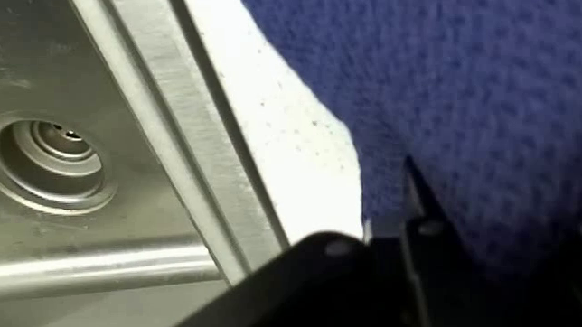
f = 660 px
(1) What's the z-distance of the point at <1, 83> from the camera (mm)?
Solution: 506 mm.
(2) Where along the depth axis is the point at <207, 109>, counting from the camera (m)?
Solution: 0.318 m.
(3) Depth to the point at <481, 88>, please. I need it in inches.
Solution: 4.7 in.
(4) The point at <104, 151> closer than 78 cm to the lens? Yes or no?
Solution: Yes.
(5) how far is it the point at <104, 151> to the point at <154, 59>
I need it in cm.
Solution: 26.4 cm.
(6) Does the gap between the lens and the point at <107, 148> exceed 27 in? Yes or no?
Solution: No.
